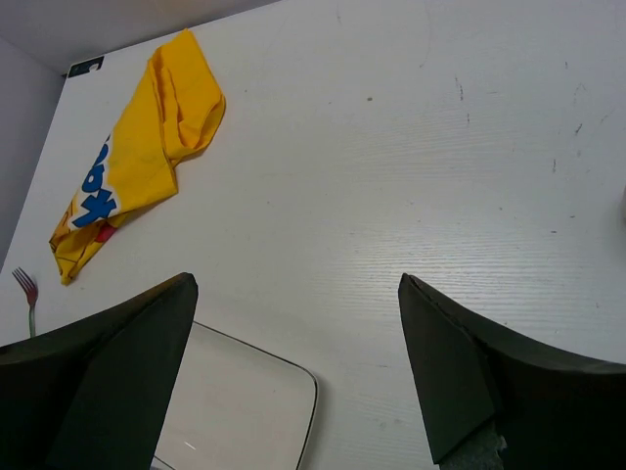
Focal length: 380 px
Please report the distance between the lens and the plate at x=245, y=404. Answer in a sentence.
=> It's roughly 44.0 centimeters from the lens.
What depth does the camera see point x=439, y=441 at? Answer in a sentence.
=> I'd estimate 10.4 centimeters.
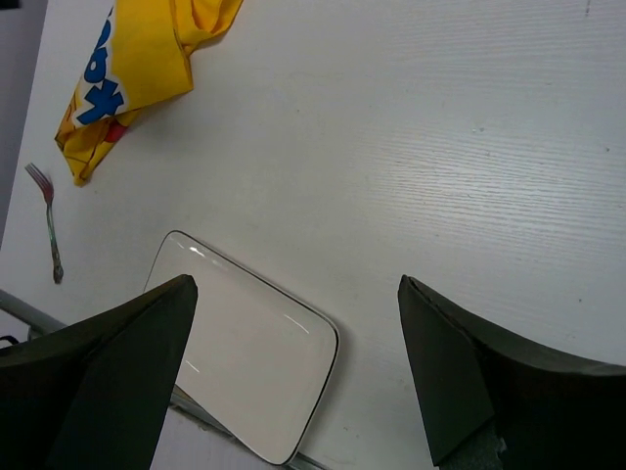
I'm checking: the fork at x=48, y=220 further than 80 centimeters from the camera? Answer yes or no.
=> No
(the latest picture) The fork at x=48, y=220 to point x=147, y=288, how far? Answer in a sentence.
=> It comes to 28.6 centimeters.
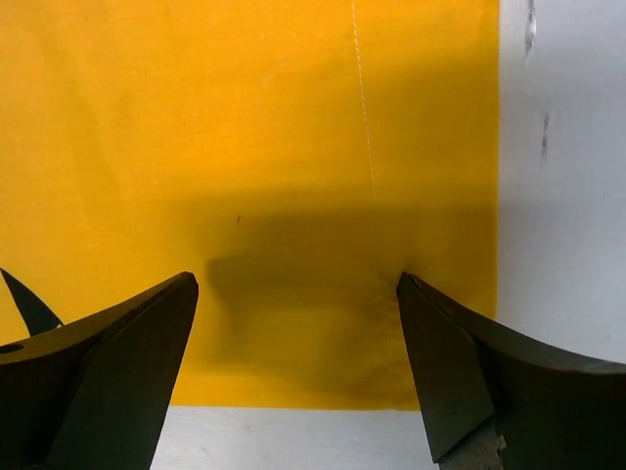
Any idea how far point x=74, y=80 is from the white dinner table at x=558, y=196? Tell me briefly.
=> ~17.6 centimeters
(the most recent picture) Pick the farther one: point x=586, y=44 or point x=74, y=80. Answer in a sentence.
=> Point x=74, y=80 sits farther back.
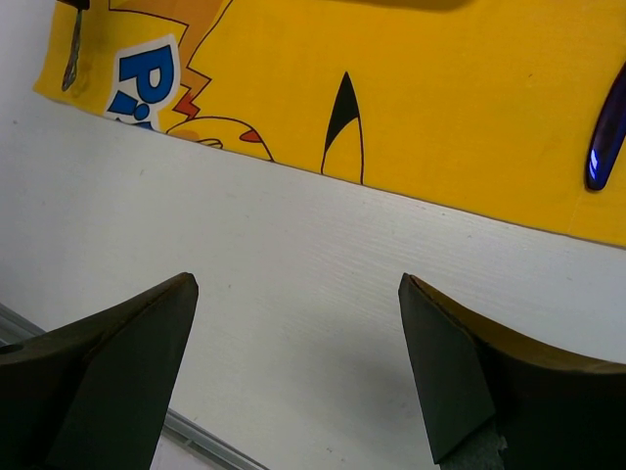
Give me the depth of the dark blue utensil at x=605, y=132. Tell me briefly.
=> Looks like 23.5 centimeters.
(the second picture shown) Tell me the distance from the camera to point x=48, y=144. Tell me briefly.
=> About 65.0 centimeters from the camera.
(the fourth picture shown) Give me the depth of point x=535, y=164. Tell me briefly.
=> Roughly 25.1 centimeters.
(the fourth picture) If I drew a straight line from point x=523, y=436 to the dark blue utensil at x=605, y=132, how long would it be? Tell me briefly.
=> About 24.6 centimeters, straight-line.
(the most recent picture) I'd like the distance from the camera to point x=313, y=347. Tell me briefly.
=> Maybe 30.9 centimeters.
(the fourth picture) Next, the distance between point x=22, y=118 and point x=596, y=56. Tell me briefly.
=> roughly 54.4 centimeters
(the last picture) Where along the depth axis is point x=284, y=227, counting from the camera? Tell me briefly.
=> Roughly 31.7 centimeters.
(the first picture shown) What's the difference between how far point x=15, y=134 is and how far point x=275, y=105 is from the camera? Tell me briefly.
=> Close to 24.4 centimeters.
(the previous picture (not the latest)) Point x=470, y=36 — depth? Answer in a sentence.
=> It's 11.4 centimeters away.
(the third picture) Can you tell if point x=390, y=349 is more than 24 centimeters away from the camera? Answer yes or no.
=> No
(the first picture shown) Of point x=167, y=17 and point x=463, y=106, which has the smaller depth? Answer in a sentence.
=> Point x=463, y=106 is nearer the lens.
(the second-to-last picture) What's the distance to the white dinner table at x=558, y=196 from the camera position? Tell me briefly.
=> Roughly 12.7 centimeters from the viewpoint.
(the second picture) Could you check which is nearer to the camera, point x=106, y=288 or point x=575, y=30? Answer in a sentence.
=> Point x=575, y=30 is nearer.
